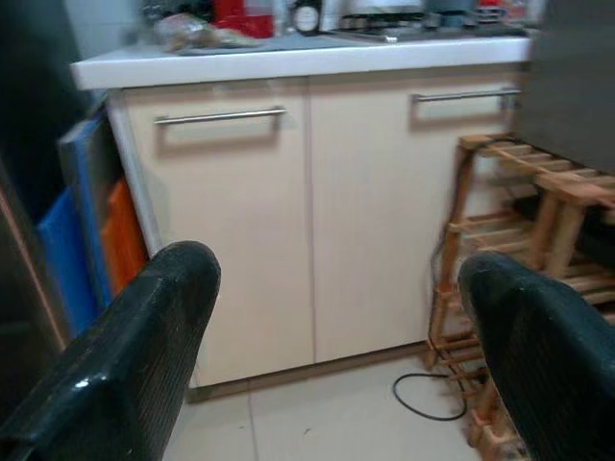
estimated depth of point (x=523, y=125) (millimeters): 676
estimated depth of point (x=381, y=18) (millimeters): 871
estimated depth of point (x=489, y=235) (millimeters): 739
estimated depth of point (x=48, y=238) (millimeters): 447
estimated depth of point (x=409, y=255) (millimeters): 829
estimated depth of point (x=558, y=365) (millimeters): 64
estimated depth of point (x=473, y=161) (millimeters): 715
